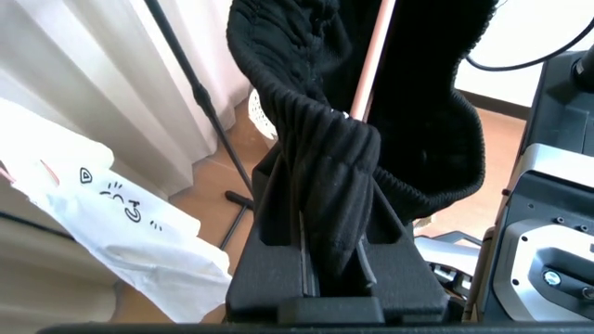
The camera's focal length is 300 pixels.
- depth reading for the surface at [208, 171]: 1.580 meters
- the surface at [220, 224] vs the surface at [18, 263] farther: the surface at [220, 224]
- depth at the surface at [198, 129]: 1.407 meters
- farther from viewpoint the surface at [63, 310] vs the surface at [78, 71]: the surface at [63, 310]
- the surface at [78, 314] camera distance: 1.103 meters
